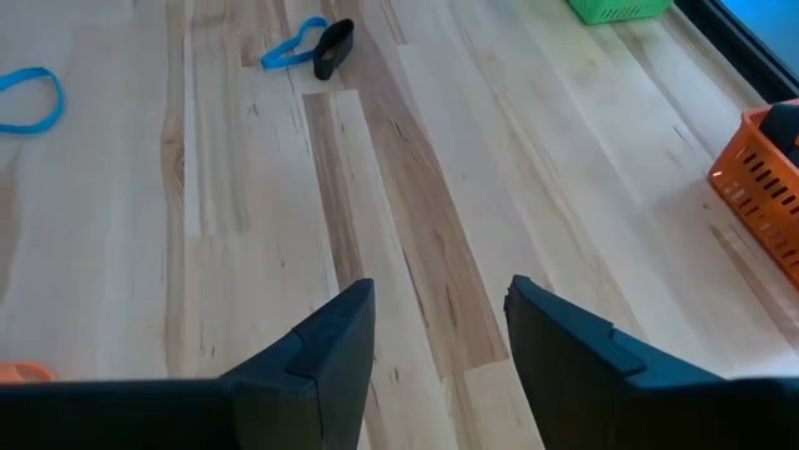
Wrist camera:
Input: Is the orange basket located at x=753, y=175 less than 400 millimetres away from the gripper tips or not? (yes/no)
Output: yes
